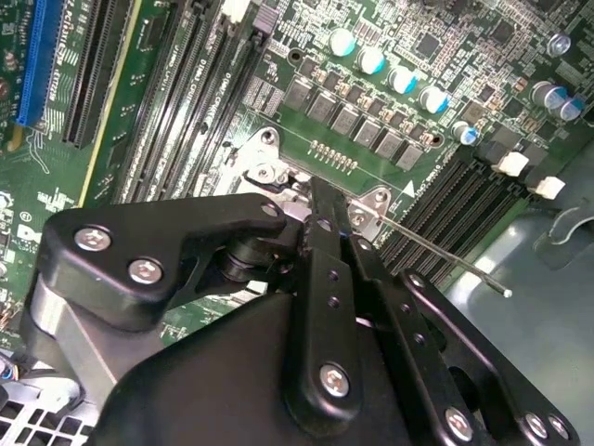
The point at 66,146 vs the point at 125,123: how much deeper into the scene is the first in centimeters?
2.0
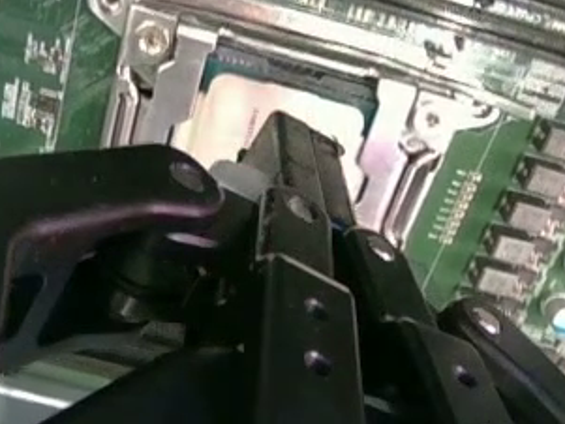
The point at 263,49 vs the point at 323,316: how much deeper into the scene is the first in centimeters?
8.4
